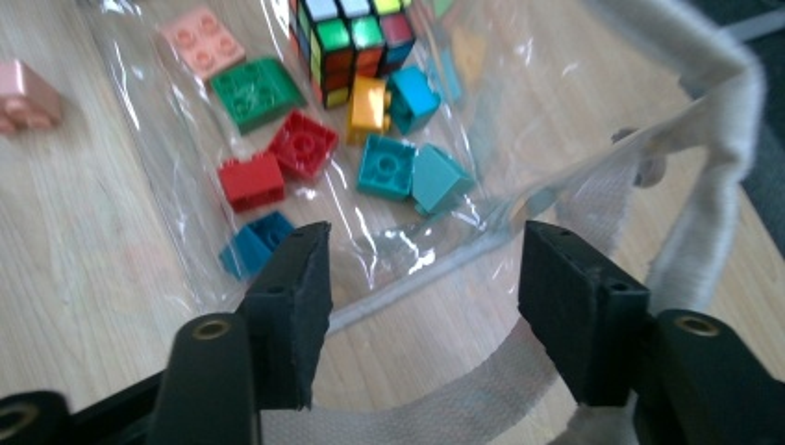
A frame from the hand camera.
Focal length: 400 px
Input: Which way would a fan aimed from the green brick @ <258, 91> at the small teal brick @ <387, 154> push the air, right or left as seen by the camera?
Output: Right
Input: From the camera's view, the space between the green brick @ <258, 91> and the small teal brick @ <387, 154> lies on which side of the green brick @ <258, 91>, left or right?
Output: Right
